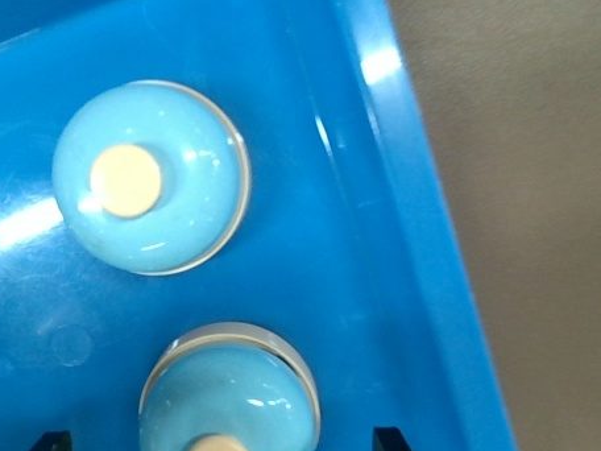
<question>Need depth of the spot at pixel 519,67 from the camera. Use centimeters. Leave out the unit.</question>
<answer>18.2</answer>
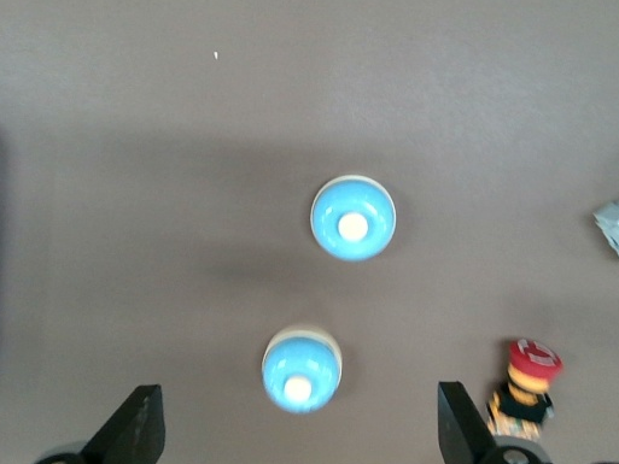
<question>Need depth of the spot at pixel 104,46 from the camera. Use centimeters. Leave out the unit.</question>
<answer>35.1</answer>
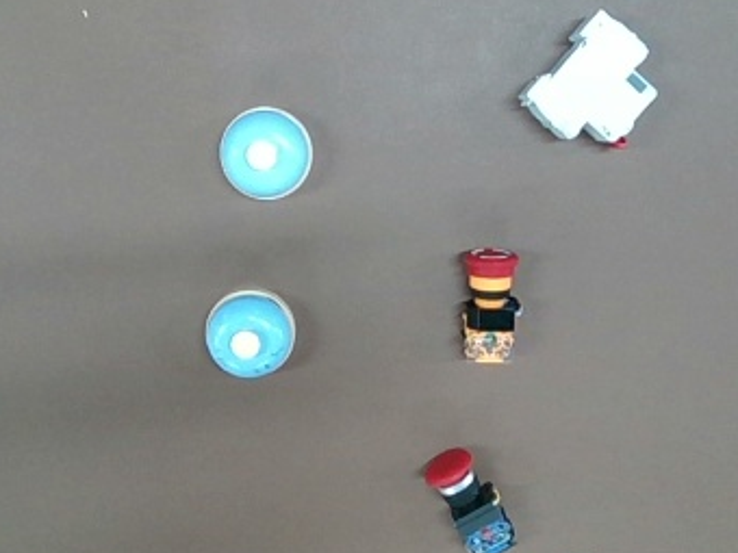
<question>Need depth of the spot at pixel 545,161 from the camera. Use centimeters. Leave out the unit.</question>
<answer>59.0</answer>
